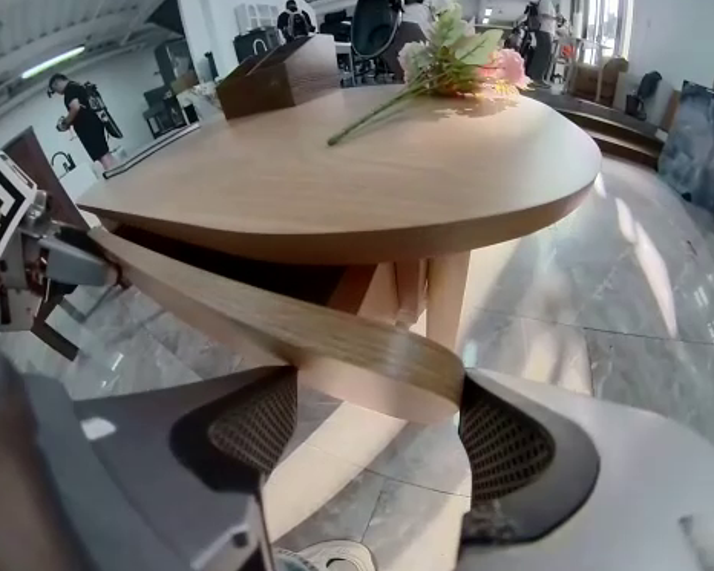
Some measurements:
- true distance the spot at 245,201 to the spot at 368,262 (cm): 6
- the spot at 353,420 z distance from camera (cm): 42
- distance the spot at 484,385 to the spot at 438,429 (cm): 40
- distance from camera to the spot at 484,385 (cm): 7
- range to the spot at 457,276 (cm): 15
- the spot at 287,456 camera distance (cm): 39
- the spot at 438,429 distance to camera (cm): 38
